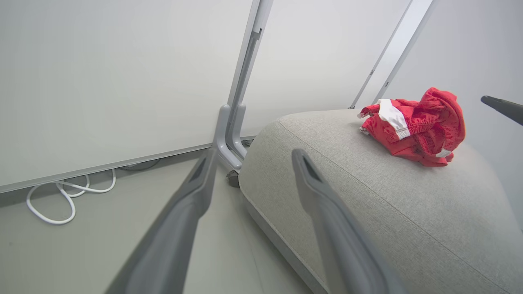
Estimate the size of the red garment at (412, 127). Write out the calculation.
Physical size: about 13.2 cm
Endpoints: (406, 100), (420, 161)
Size in pixels = sqrt((420 - 406)^2 + (161 - 100)^2) = 63 px
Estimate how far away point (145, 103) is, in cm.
51.0
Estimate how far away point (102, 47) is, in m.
0.388
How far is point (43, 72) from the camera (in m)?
0.346
